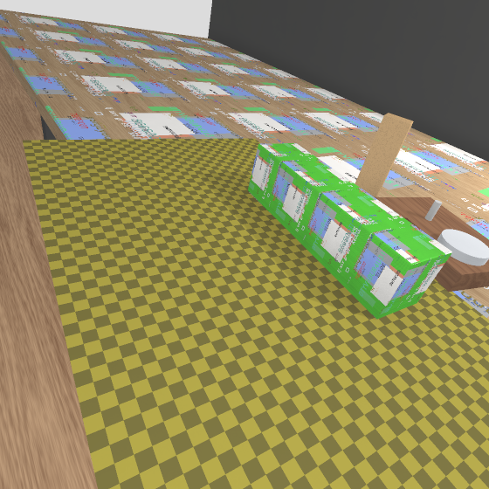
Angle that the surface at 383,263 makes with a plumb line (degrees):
0°
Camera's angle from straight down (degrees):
55°
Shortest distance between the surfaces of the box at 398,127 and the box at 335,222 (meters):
0.072 m
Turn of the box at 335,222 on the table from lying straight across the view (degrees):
60°
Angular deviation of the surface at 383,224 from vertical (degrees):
90°
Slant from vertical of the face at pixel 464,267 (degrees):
89°
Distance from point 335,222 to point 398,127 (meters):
0.160 m
